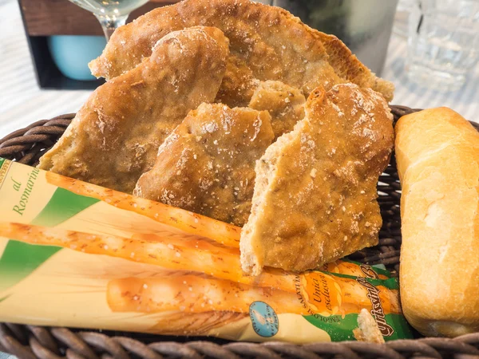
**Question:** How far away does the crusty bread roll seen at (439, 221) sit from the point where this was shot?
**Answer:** It's about 0.361m away.

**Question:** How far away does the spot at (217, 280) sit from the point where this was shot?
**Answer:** It's about 0.333m away.

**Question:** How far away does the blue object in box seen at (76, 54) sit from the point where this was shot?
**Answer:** It's about 0.652m away.

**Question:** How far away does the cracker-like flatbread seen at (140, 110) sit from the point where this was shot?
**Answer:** It's about 0.388m away.

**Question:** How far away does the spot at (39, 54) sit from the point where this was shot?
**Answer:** It's about 0.651m away.

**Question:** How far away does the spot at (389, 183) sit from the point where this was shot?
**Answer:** It's about 0.456m away.

